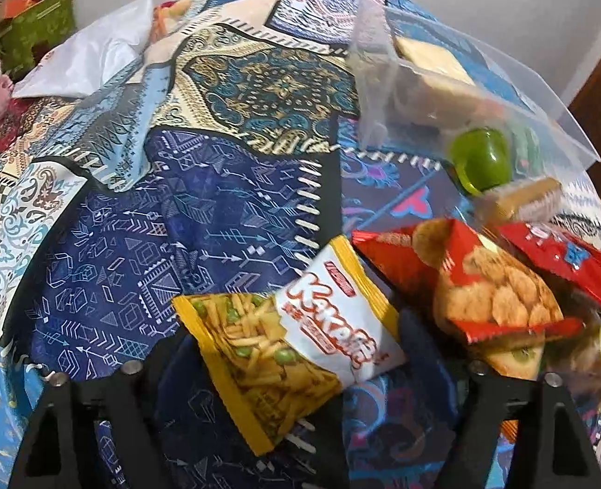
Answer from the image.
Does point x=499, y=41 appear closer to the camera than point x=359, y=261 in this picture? No.
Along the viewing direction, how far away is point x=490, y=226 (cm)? 14 centimetres.
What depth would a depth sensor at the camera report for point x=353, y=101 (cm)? 23 centimetres.
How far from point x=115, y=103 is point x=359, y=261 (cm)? 28 centimetres.
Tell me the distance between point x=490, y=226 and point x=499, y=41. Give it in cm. 174 centimetres.
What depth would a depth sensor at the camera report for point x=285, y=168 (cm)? 18 centimetres.
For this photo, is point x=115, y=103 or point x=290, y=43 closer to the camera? Point x=115, y=103.
